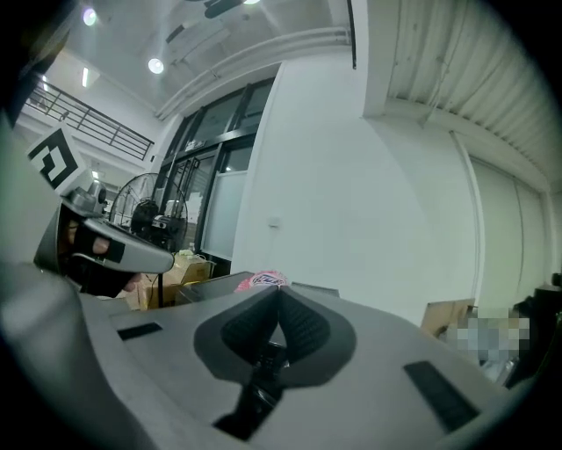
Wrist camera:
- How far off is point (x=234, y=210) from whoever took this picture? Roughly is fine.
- 1.7 m.
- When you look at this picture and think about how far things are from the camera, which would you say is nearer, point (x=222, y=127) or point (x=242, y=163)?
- Point (x=242, y=163).
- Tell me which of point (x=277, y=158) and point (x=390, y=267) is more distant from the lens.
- Point (x=277, y=158).
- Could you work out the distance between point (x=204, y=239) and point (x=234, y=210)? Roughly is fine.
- 0.7 m.
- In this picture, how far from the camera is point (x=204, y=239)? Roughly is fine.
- 1.8 m.
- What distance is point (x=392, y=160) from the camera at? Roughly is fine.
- 0.9 m.
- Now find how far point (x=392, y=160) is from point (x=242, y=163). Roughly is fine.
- 1.9 m.
